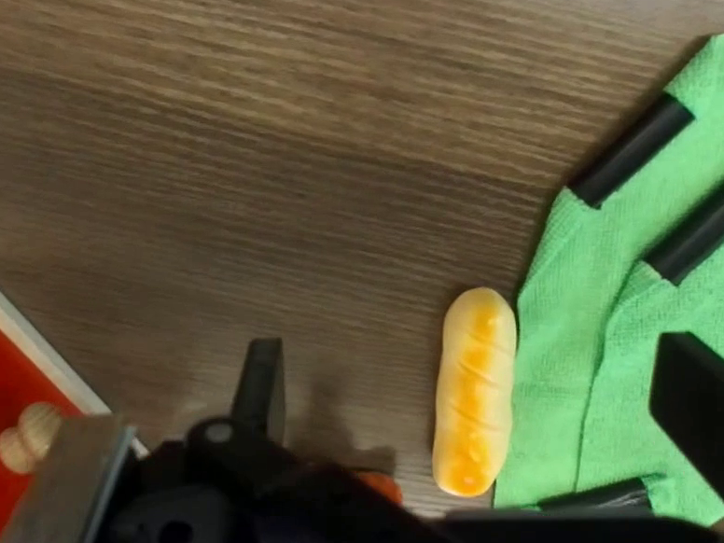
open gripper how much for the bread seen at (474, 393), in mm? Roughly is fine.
about 33 millimeters

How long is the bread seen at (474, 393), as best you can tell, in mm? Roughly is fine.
about 96 millimeters

